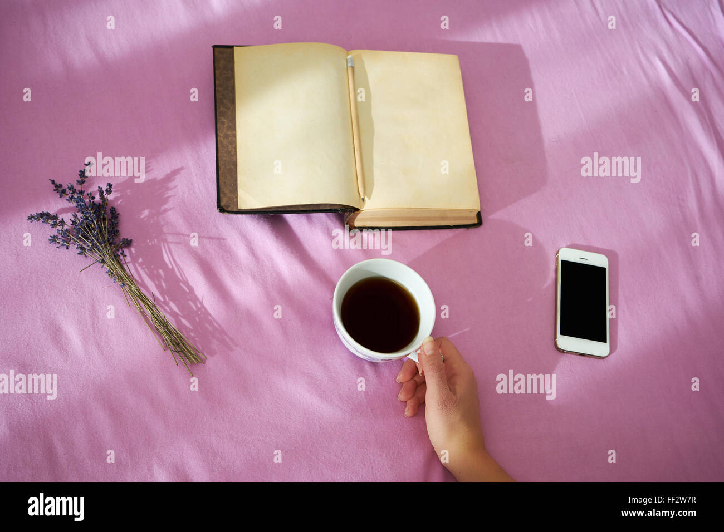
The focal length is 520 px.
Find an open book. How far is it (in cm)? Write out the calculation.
Position in the image: (344, 136)
Edge pixels: (216, 110), (472, 160)
Apparent size = sqrt((472 - 216)**2 + (160 - 110)**2) = 261 px
Real size ~ 29.7 cm
Depth = focal length * real size / apparent size = 520 * 29.7 / 261 = 59.2 cm
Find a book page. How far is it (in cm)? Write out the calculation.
Position in the image: (293, 127)
Edge pixels: (286, 44), (301, 203)
Apparent size = sqrt((301 - 286)**2 + (203 - 44)**2) = 160 px
Real size ~ 17.7 cm
Depth = focal length * real size / apparent size = 520 * 17.7 / 160 = 57.5 cm
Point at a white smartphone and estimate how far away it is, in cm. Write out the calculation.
Position in the image: (581, 303)
Edge pixels: (580, 250), (584, 354)
Apparent size = sqrt((584 - 580)**2 + (354 - 250)**2) = 104 px
Real size ~ 12.6 cm
Depth = focal length * real size / apparent size = 520 * 12.6 / 104 = 63.0 cm
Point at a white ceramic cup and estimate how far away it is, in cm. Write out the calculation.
Position in the image: (400, 278)
Edge pixels: (357, 262), (416, 361)
Apparent size = sqrt((416 - 357)**2 + (361 - 262)**2) = 115 px
Real size ~ 11.8 cm
Depth = focal length * real size / apparent size = 520 * 11.8 / 115 = 53.4 cm
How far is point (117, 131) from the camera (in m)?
0.597
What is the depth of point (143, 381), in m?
0.541
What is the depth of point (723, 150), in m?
0.709
